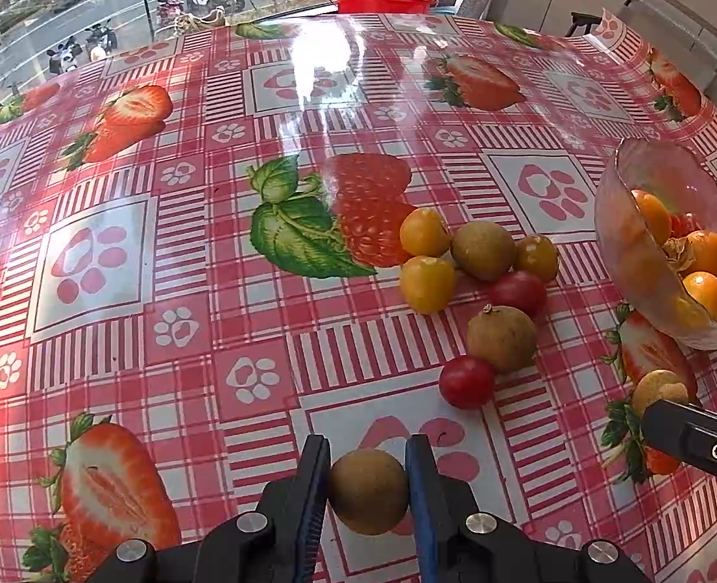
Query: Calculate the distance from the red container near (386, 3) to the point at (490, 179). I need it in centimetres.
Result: ~114.1 cm
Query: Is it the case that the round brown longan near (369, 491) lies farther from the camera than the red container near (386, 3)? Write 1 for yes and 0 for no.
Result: 0
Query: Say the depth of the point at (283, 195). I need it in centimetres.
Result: ~19.0 cm
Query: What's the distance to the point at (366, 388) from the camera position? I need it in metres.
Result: ~0.145 m
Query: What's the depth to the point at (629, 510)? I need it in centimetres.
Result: ~12.2 cm
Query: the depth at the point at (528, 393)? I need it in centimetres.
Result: ~14.9 cm
